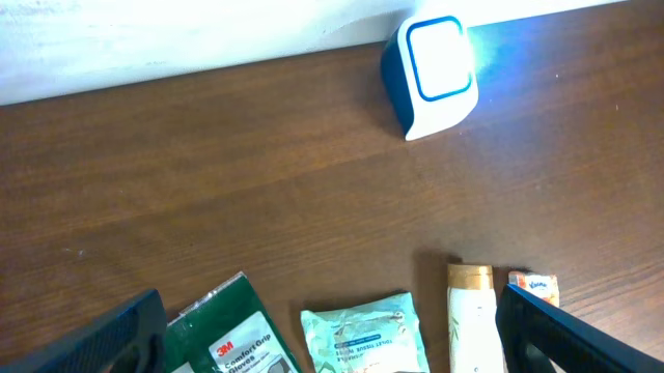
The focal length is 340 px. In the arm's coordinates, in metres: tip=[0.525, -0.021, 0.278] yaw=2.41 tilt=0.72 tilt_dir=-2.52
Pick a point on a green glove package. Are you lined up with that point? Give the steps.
Green glove package: pixel (222, 340)
Going straight down, the gripper lands at: (284, 278)
Error right in the image: about -0.059 m
Error up in the image: about -0.060 m
Image right, in the arm's axes = (cos(yaw), sin(yaw)) = (cos(2.41), sin(2.41)) = (-0.744, 0.668)
Image up, in the arm's axes = (-sin(yaw), cos(yaw)) = (-0.668, -0.744)
Move = error right * image right + error up * image up = -0.059 * (-0.744, 0.668) + (-0.060) * (-0.668, -0.744) = (0.084, 0.005) m
New position = tip + move = (0.525, -0.021) + (0.084, 0.005) = (0.609, -0.016) m
Distance to move = sqrt(0.084^2 + 0.005^2) = 0.084 m
Lined up (within 0.02 m)? 0.084 >= 0.02, so no
